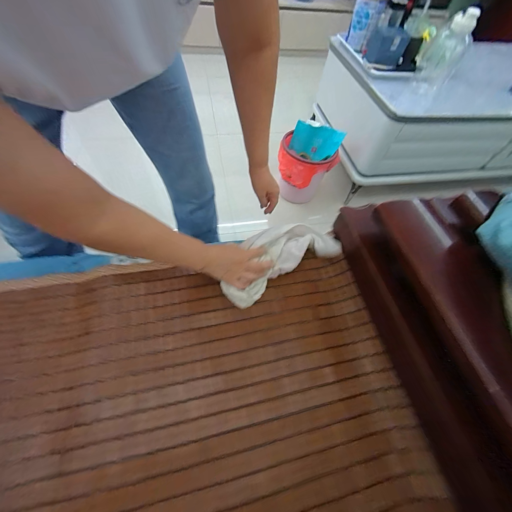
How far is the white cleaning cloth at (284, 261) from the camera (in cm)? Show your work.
Opposite edges: (222, 293), (328, 233)
Real size ≈ 29.0 cm
Apparent size = √((328 − 222)² + (293 − 233)²) = 122 px
Focal length ≈ 220 px
Distance = focal length × real size ÷ apparent size = 220 × 29.0 ÷ 122 = 52.3 cm
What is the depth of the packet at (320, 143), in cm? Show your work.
Opposite edges: (292, 133), (338, 149)
Real size ≈ 24.3 cm
Apparent size = √((338 − 292)² + (149 − 133)²) = 49 px
Distance = focal length × real size ÷ apparent size = 220 × 24.3 ÷ 49 = 109.1 cm
